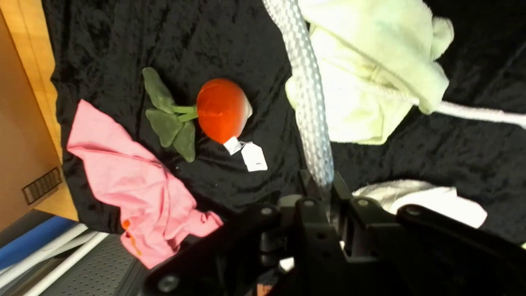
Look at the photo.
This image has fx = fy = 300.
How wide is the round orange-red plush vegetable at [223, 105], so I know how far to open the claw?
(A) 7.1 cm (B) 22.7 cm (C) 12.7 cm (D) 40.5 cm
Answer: A
